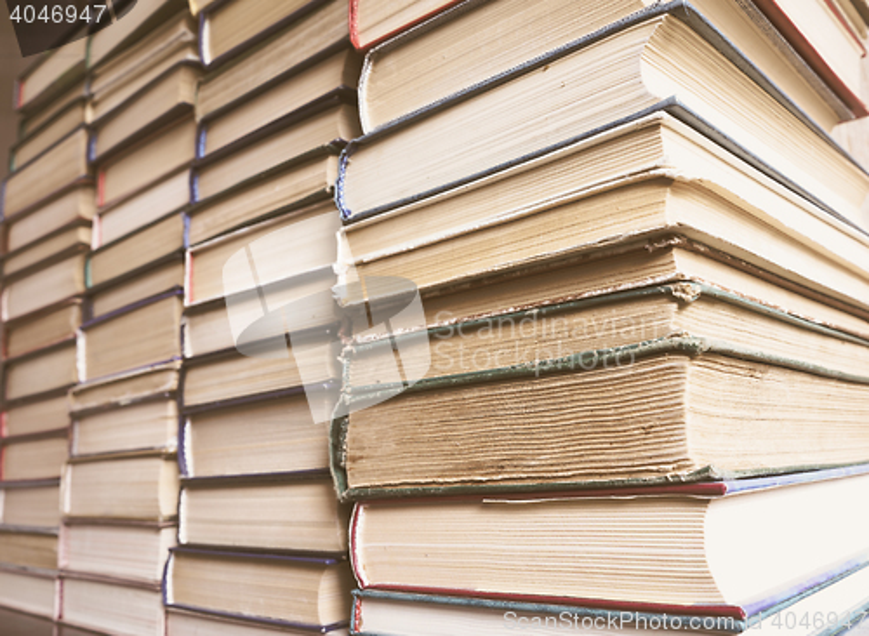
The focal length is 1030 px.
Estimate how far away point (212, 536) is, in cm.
71.5
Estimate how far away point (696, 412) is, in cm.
50.6
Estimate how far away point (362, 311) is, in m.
0.62
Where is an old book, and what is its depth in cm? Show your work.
Pixel: (263, 515)
Edges: (179, 511), (346, 518)
Size in the image = √((346 - 179)² + (518 - 511)²) = 167 px
Physical size ≈ 11.0 cm
Distance = focal length × physical size / size in the image = 1030 × 11.0 / 167 = 67.8 cm
